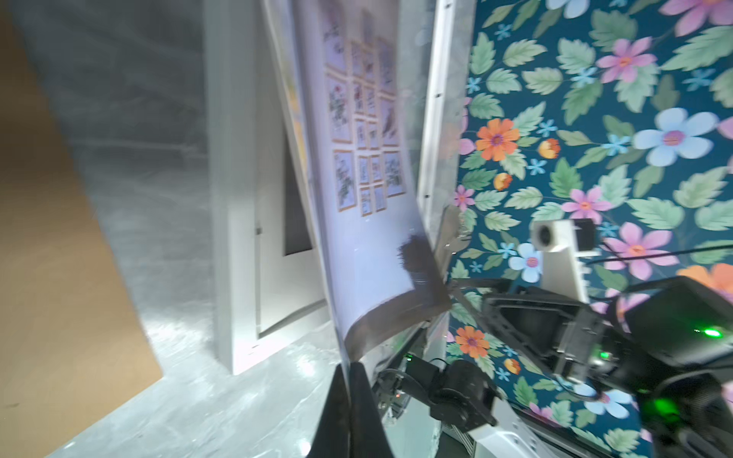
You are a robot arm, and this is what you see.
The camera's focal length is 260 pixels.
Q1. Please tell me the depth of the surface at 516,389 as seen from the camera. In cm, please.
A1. 67.8 centimeters

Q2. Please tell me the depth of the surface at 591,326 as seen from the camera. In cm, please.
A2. 21.4 centimeters

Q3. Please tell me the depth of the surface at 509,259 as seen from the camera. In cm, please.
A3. 63.5 centimeters

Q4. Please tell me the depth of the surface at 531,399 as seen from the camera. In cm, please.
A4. 65.7 centimeters

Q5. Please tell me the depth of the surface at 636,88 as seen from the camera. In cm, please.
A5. 45.3 centimeters

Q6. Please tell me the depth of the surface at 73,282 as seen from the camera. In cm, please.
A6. 12.4 centimeters

